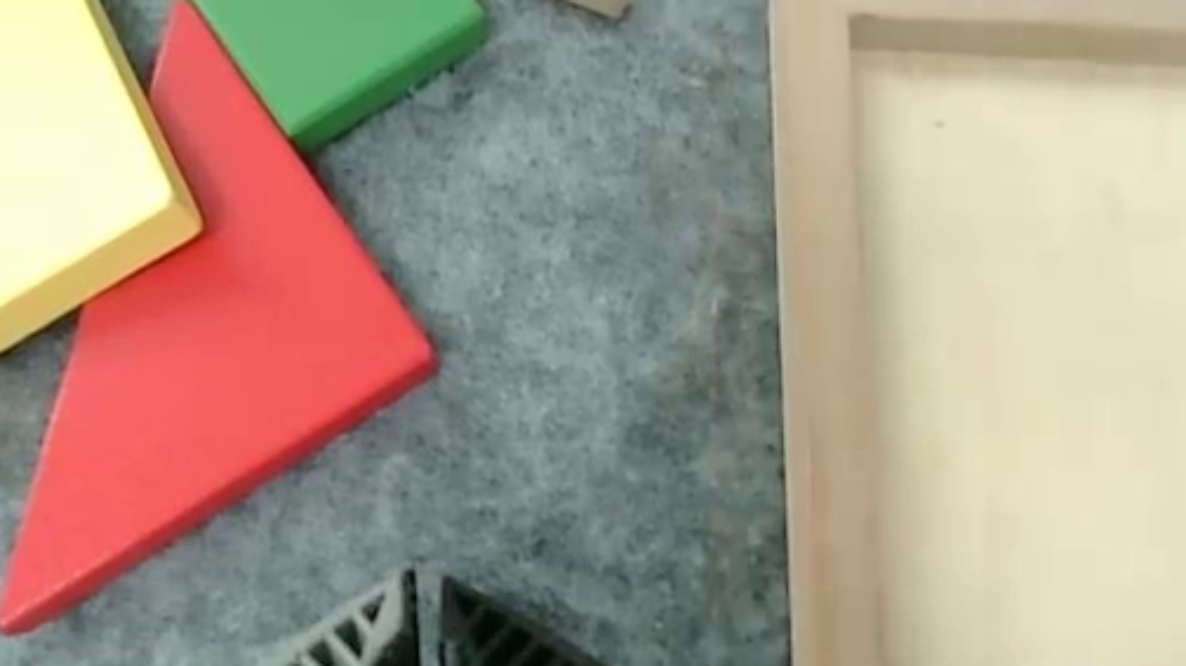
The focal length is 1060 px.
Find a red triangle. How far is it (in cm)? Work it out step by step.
Pixel: (267, 337)
Opposite edges: (84, 313), (386, 403)
Apparent size = √((386 - 84)² + (403 - 313)²) = 315 px
True size ≈ 4.4 cm
Depth = focal length · true size / apparent size = 1060 · 4.4 / 315 = 14.8 cm
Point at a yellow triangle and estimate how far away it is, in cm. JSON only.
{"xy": [22, 189], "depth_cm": 14.0}
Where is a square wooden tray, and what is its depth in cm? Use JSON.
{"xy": [1031, 161], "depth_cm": 16.8}
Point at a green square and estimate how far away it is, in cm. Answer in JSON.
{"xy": [335, 8], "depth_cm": 15.6}
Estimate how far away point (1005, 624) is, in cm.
15.3
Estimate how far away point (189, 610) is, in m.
0.146
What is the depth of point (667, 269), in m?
0.161
